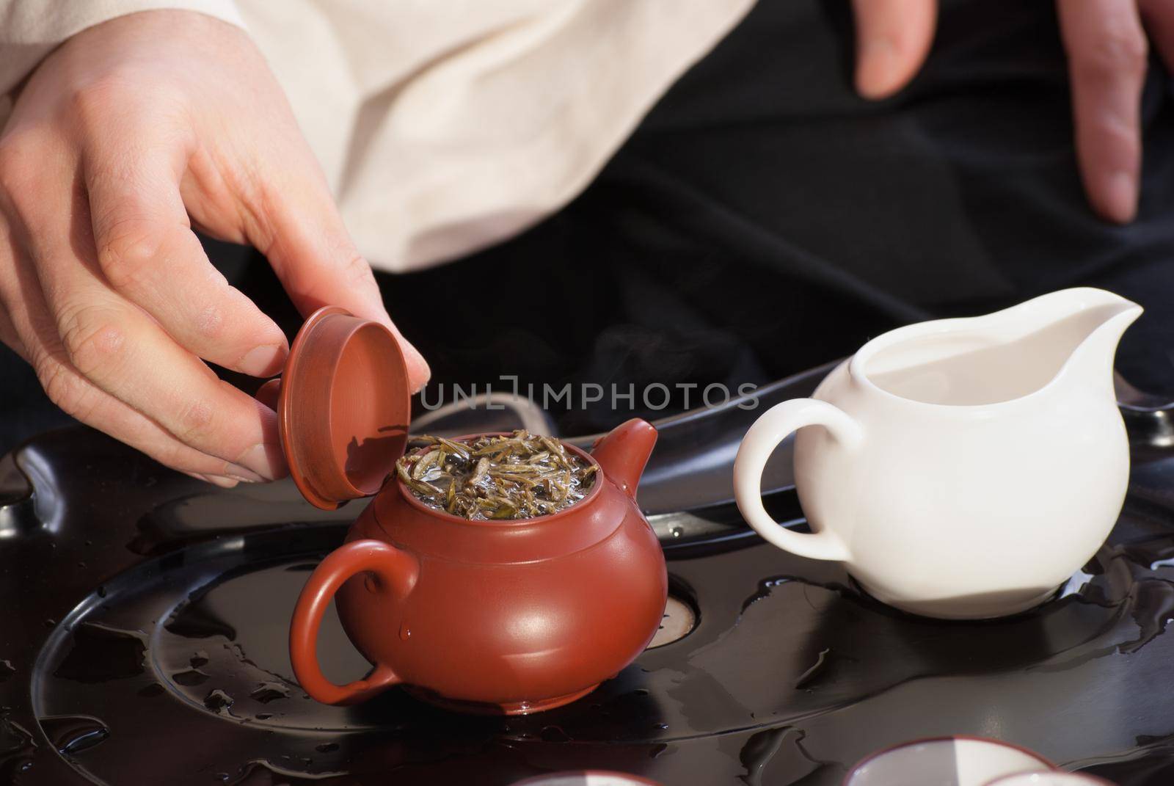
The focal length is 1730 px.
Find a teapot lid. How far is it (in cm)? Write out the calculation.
Pixel: (343, 406)
Endpoints: (338, 506), (345, 310)
Span in pixels = sqrt((345 - 338)**2 + (506 - 310)**2) = 196 px
True span ~ 5.3 cm
Distance from the camera = focal length * true span / span in pixels = 1730 * 5.3 / 196 = 46.8 cm
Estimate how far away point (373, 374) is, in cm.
48.5
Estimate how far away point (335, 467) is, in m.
0.466
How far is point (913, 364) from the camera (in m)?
0.511
